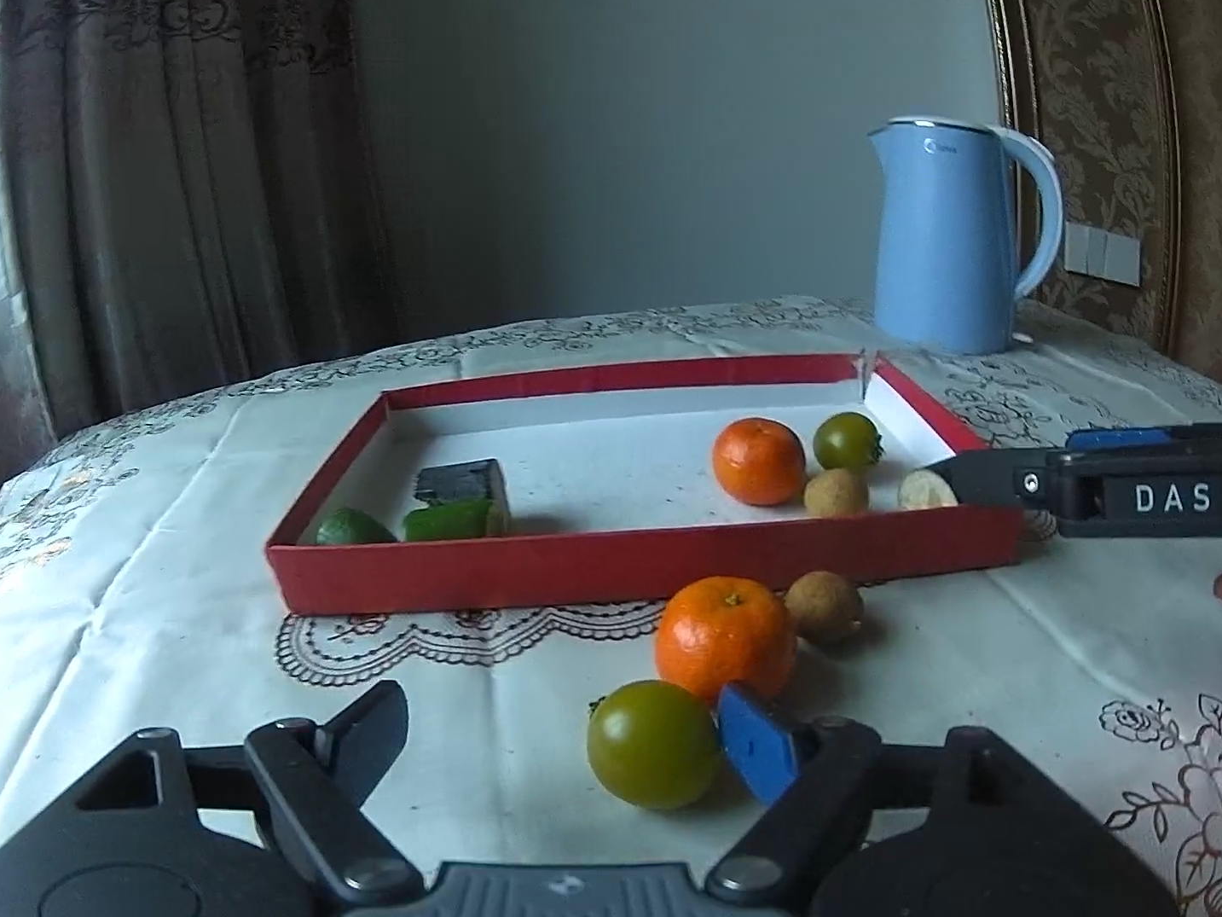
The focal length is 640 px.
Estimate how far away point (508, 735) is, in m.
0.190
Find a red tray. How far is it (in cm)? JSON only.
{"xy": [643, 560], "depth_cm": 22.6}
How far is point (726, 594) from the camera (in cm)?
18.5
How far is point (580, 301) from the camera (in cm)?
123.7
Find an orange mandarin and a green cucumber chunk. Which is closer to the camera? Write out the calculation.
Orange mandarin: pixel (726, 638), depth ≈ 17.4 cm
Green cucumber chunk: pixel (447, 521), depth ≈ 24.0 cm
Depths: 17.4 < 24.0
Answer: orange mandarin
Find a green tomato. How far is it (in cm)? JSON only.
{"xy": [653, 745], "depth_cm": 14.9}
